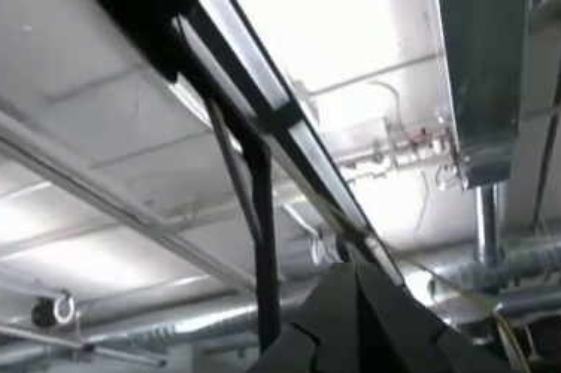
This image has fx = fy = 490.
Tell me how far the end effector's fingertips are from the ceiling located at (355, 288). [inches]
Answer: 0.7 in.
